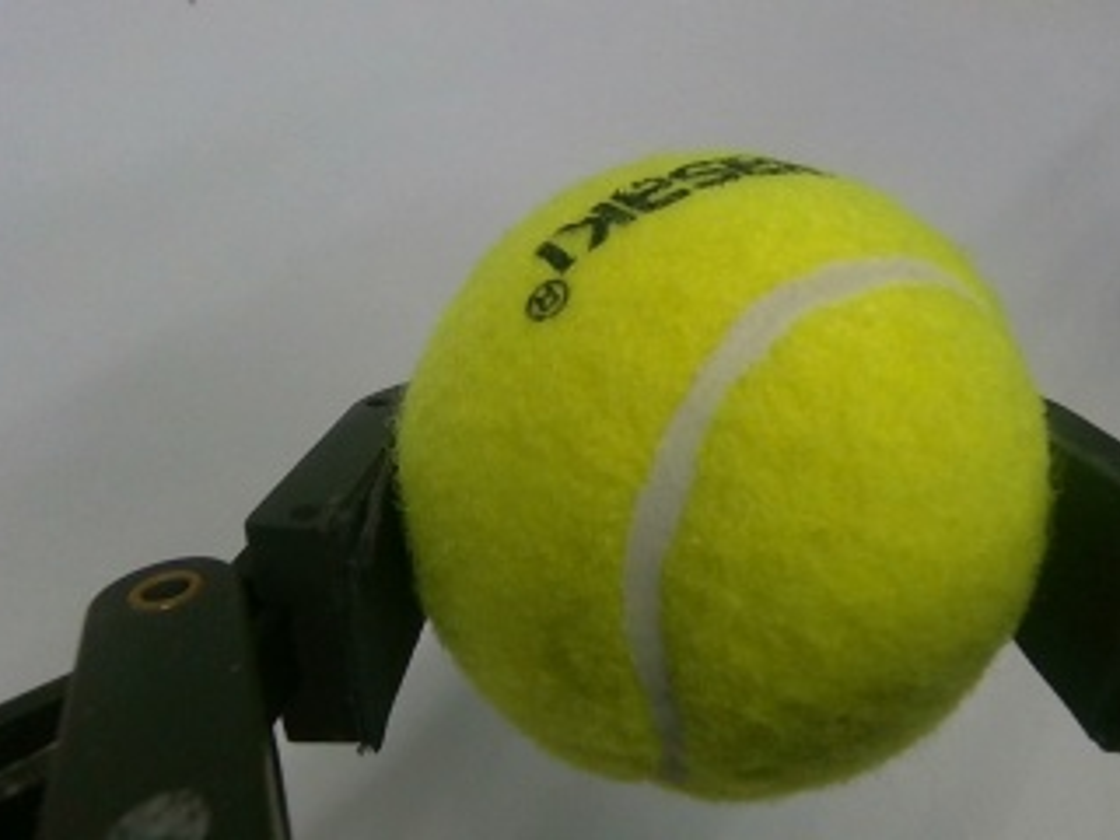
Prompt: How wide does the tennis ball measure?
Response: roughly 5.9 cm

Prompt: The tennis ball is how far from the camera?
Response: 5.9 cm or so.

